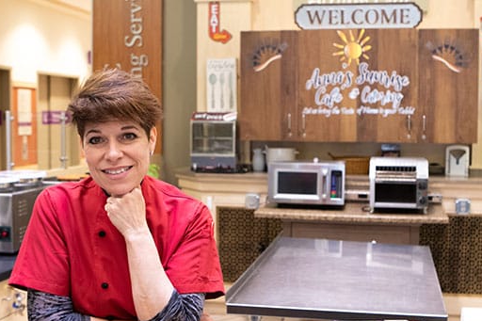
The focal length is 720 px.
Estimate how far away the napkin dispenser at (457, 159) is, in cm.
540.2
